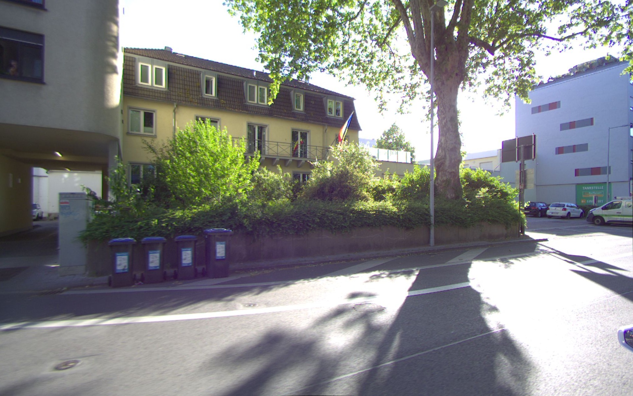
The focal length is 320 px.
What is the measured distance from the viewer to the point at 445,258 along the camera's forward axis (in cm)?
977

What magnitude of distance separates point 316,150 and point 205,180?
17953 mm

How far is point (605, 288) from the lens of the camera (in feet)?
19.4

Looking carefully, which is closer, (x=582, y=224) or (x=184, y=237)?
(x=184, y=237)

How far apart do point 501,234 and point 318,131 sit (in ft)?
52.3

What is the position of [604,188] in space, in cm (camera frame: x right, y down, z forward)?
(3269, -125, 3715)

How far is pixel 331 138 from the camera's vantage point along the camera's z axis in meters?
27.2

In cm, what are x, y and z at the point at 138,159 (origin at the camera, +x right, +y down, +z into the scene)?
(-1113, -241, 2006)

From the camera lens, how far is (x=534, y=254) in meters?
10.2

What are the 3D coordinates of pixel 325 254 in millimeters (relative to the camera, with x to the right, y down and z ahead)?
(209, 1580, 9923)

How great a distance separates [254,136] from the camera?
2402cm

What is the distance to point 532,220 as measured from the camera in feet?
82.3

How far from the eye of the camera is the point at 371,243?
11008 mm

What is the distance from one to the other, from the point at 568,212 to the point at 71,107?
36.3 metres

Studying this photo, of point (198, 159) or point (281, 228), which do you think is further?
point (281, 228)

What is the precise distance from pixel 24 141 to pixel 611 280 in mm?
17987

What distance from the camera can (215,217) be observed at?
8.81 metres

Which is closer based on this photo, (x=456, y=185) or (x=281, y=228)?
(x=281, y=228)

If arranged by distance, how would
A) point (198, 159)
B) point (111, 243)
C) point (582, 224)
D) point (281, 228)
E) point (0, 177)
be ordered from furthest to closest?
point (582, 224) → point (0, 177) → point (281, 228) → point (198, 159) → point (111, 243)

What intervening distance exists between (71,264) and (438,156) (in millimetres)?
14113

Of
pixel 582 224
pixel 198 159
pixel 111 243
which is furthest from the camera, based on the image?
pixel 582 224

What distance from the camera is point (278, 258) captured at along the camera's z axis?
30.4ft

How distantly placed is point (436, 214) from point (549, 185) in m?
38.4
